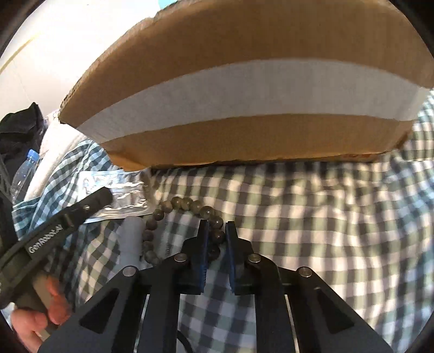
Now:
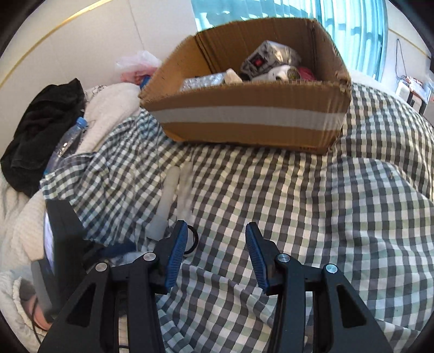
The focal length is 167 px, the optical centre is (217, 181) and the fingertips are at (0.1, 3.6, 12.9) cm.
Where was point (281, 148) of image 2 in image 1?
[315, 160]
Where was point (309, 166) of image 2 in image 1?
[358, 184]
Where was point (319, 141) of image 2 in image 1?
[389, 143]
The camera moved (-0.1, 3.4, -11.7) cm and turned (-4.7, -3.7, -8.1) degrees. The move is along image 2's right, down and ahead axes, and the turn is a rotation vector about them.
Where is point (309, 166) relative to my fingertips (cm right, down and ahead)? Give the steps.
In image 1: (358, 184)
Lens distortion: too large to triangulate
Depth ≈ 21.9 cm
Right of the camera ≈ 13.6 cm
Down from the camera ≈ -2.1 cm
From the fingertips = (right, down, depth) − fingertips = (13.6, -2.1, 21.9) − (0.1, 3.6, 12.9) = (13.5, -5.7, 9.0) cm
Would closing now pinch that exact spot? no
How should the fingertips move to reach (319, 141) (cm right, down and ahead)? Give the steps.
In image 1: (389, 143)
Lens distortion: too large to triangulate
Depth ≈ 17.4 cm
Right of the camera ≈ 12.6 cm
Down from the camera ≈ -4.9 cm
From the fingertips = (right, down, depth) − fingertips = (12.6, -4.9, 17.4) − (0.1, 3.6, 12.9) = (12.5, -8.5, 4.5) cm
Would closing now pinch that exact spot? no
